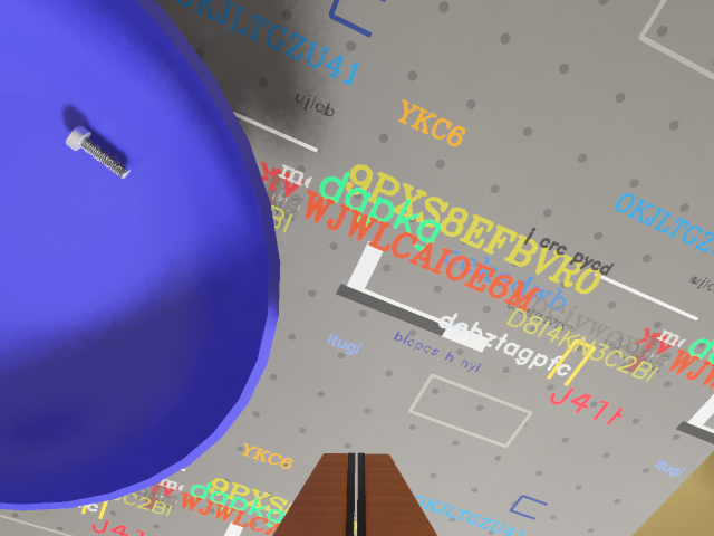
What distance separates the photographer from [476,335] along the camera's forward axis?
0.660ft

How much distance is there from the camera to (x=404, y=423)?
0.721 ft

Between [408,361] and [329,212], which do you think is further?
[408,361]

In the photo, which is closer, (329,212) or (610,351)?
(329,212)

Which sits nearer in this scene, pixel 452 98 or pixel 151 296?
pixel 452 98

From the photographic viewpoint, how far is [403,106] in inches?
6.53

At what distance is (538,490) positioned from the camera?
0.235 metres

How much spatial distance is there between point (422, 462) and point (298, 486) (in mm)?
58

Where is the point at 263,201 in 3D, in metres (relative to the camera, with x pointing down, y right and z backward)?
(-0.017, -0.023, -0.129)

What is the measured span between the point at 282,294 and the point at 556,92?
0.116 metres

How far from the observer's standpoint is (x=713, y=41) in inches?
6.18

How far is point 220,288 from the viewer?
0.569 feet

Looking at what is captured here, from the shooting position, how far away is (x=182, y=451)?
16.8 centimetres

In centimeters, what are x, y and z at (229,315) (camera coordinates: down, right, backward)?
(1.6, -4.2, -17.1)

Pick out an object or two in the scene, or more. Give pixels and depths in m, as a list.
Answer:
- bolt (94,150): 0.163 m

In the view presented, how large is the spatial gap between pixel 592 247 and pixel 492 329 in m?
0.047

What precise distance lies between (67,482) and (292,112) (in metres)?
0.148

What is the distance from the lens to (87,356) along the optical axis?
0.196m
